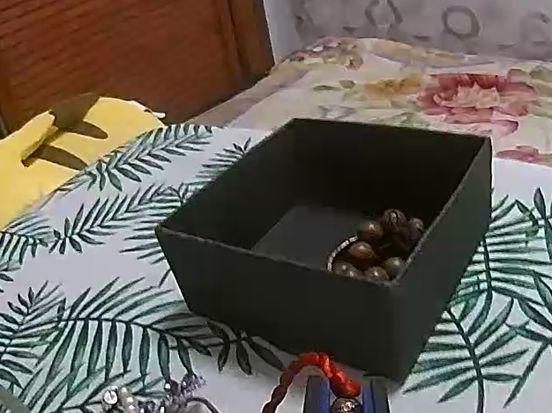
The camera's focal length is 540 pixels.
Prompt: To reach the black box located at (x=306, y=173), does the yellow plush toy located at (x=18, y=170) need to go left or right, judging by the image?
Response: right

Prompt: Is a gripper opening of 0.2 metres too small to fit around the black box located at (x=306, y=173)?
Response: no

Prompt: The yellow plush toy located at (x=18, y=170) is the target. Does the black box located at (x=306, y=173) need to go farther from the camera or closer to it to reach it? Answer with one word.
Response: farther

